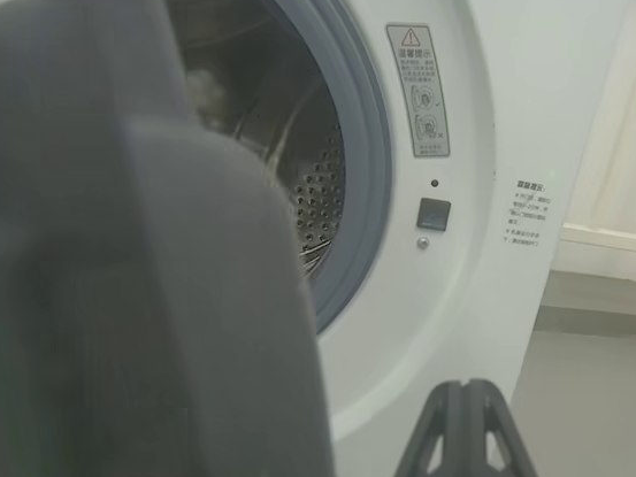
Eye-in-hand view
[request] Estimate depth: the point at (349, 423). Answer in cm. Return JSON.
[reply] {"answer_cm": 44}
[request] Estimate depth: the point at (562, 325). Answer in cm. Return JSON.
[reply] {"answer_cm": 131}
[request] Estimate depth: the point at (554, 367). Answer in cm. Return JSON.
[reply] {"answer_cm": 114}
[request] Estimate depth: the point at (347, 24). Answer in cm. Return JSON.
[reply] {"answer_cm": 37}
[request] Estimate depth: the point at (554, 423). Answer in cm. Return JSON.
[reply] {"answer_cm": 93}
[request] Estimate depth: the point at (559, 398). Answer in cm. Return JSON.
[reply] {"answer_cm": 102}
